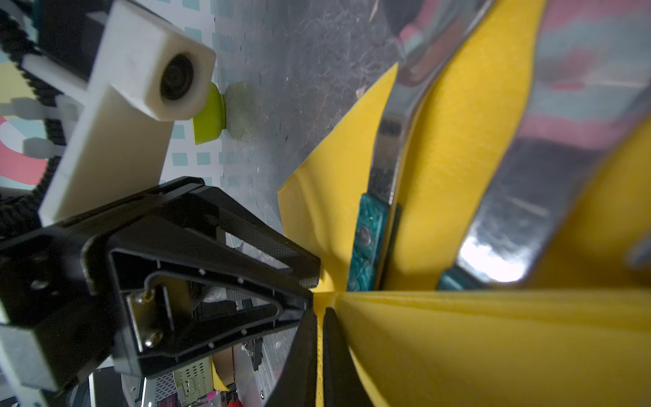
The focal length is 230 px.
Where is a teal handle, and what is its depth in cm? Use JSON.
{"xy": [374, 209], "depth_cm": 7.0}
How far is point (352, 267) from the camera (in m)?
0.083
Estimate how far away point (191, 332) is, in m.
0.105
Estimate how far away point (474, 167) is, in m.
0.050
